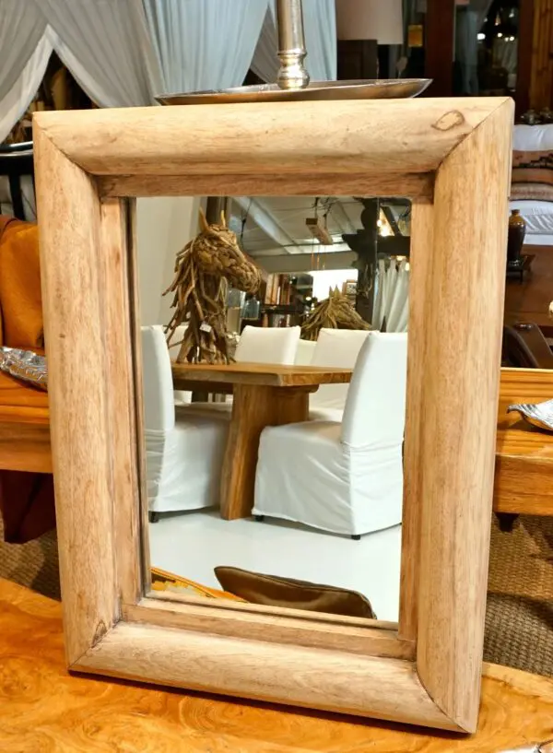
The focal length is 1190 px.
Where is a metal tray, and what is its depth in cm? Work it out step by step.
Pixel: (305, 95)
Edge pixels: (156, 98), (429, 81)
Size in pixels = √((429 - 156)² + (98 - 81)²) = 274 px
Actual size ≈ 40.5 cm
Distance from the camera = focal length · actual size / size in pixels = 1190 · 40.5 / 274 = 175.9 cm
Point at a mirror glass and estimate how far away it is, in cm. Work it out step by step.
Pixel: (276, 399)
Edge pixels: (265, 196), (284, 605)
Size in pixels = √((284 - 265)² + (605 - 196)²) = 409 px
Actual size ≈ 66.6 cm
Distance from the camera = focal length · actual size / size in pixels = 1190 · 66.6 / 409 = 193.8 cm
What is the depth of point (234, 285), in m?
1.95
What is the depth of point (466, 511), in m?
1.73
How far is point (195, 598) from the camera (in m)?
1.95
